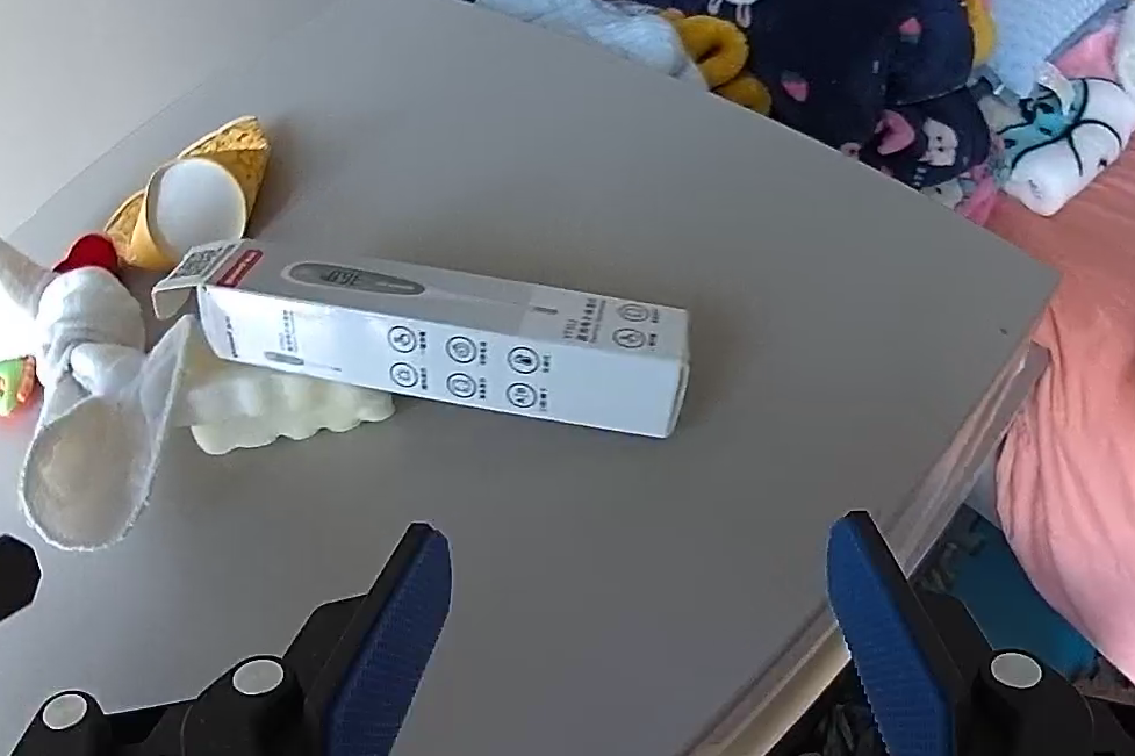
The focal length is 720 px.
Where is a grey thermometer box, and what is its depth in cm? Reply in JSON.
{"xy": [409, 329], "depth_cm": 18.2}
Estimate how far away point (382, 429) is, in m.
0.218
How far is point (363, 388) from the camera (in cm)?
20.2
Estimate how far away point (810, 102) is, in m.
0.433
